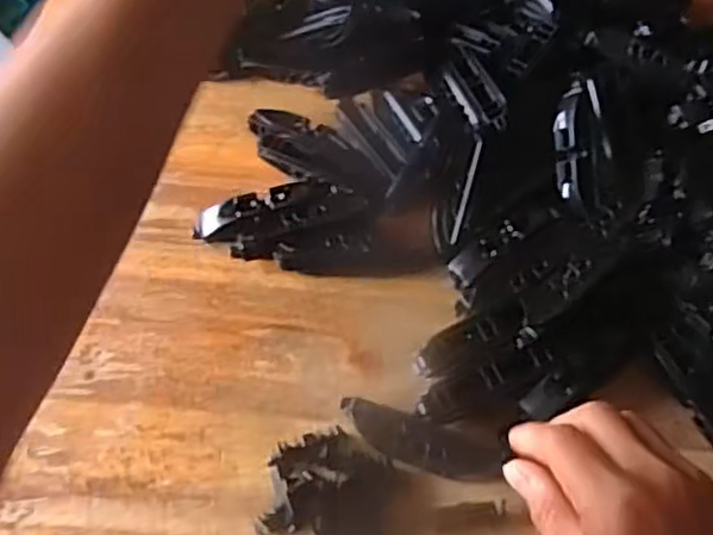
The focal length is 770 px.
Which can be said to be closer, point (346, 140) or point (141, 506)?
point (141, 506)

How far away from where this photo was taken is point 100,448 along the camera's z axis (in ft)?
1.266

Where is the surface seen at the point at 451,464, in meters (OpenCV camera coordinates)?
(0.046, 0.088, 0.364)

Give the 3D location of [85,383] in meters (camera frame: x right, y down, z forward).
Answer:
(-0.134, 0.055, 0.404)

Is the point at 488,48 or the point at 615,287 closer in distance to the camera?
the point at 615,287

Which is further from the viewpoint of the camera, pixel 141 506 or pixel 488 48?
pixel 488 48

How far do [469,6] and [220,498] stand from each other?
0.339 m

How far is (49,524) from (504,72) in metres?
0.345

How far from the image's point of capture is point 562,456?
312 mm

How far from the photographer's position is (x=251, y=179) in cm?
45.9

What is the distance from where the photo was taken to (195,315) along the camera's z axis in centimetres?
41.8

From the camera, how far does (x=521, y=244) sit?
16.22 inches

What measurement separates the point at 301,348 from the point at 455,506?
11.0 centimetres

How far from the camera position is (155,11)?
0.251m

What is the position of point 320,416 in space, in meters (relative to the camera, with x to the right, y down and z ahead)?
(-0.016, 0.070, 0.386)

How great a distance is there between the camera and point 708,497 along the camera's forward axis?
0.294 meters

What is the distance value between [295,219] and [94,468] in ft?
0.513

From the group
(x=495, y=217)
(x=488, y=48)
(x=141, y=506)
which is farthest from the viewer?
(x=488, y=48)

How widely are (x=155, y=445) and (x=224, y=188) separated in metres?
0.150

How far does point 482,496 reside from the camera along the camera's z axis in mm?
357

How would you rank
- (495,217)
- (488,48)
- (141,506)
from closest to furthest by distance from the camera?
(141,506) < (495,217) < (488,48)

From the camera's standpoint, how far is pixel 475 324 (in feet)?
1.263

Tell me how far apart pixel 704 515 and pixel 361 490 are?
146 mm
